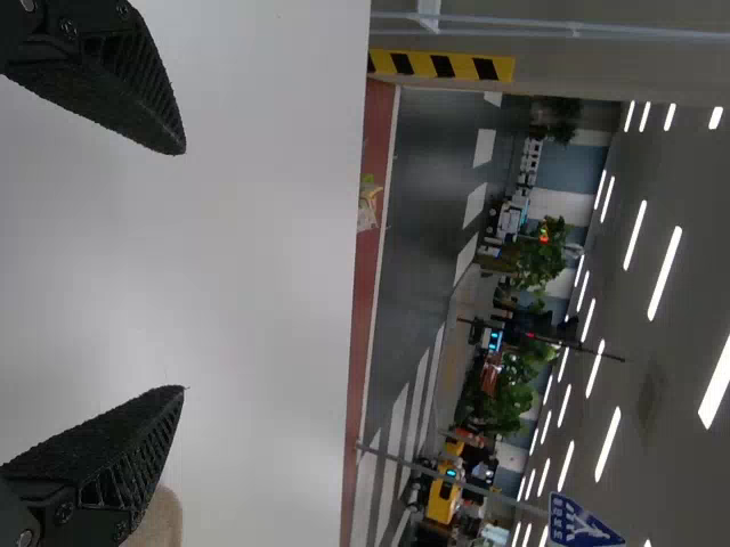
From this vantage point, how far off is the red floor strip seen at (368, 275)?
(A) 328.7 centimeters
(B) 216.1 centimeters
A
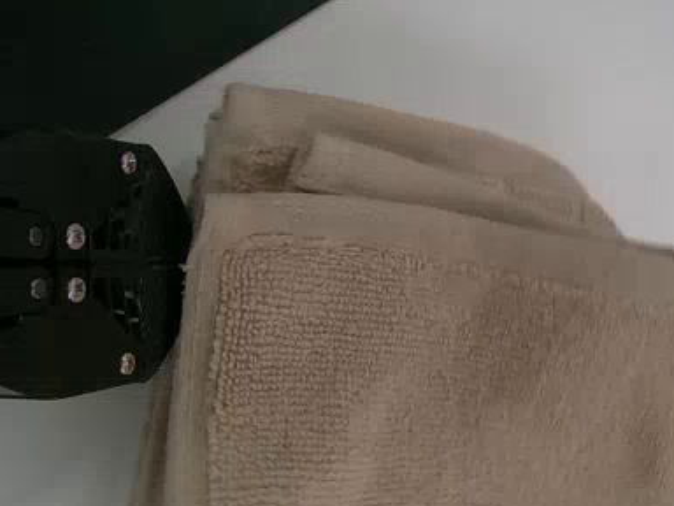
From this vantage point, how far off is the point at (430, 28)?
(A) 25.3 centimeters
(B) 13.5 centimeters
A
